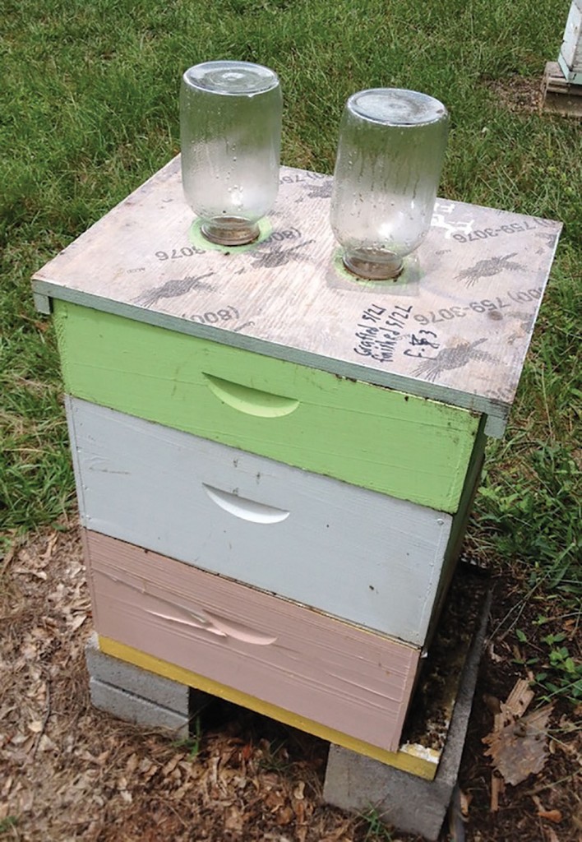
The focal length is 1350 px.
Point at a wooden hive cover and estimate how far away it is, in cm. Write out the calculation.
Pixel: (316, 296)
Edges: (59, 254), (535, 317)
Size in pixels = √((535 - 59)² + (317 - 254)²) = 480 px
True size ≈ 54.0 cm
Distance from the camera = focal length · true size / size in pixels = 1350 · 54.0 / 480 = 151.9 cm
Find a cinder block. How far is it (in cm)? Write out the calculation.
Pixel: (136, 679)
Edges: (85, 654), (187, 705)
Size in pixels = √((187 - 85)² + (705 - 654)²) = 114 px
True size ≈ 16.1 cm
Distance from the camera = focal length · true size / size in pixels = 1350 · 16.1 / 114 = 190.7 cm
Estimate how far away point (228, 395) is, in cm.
150.4
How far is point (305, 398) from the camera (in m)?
1.454
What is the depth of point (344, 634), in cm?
162.7
